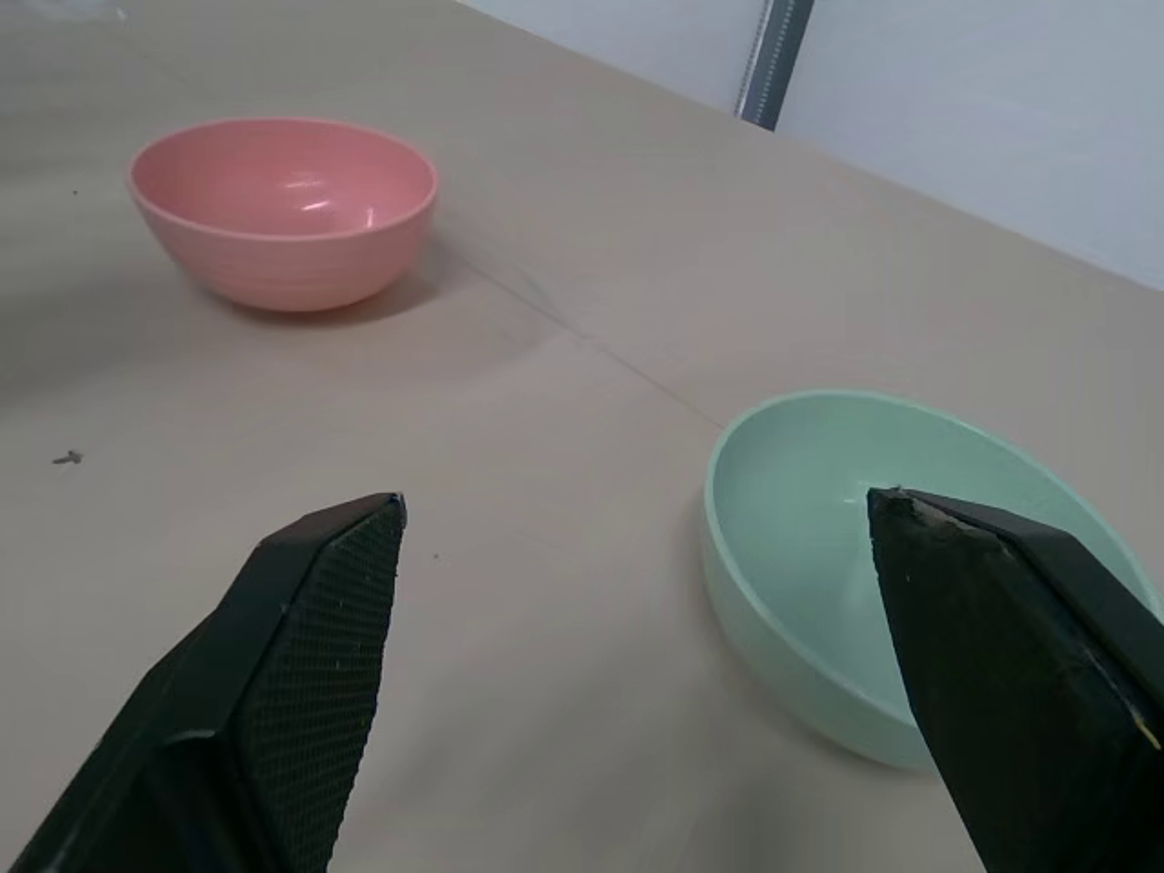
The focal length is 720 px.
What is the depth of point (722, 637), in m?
0.225
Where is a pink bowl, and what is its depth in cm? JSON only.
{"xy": [288, 213], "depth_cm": 36.0}
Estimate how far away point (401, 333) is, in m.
0.322
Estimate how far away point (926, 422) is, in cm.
25.2
